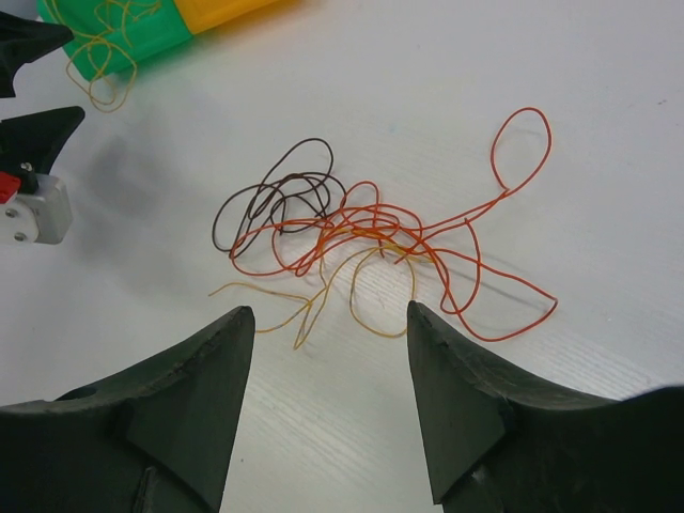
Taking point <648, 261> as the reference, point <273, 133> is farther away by 10.0 cm.
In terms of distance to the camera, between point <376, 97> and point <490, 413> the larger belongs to point <376, 97>.
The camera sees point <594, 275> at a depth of 27.6 cm.
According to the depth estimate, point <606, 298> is 27.1 cm from the camera.
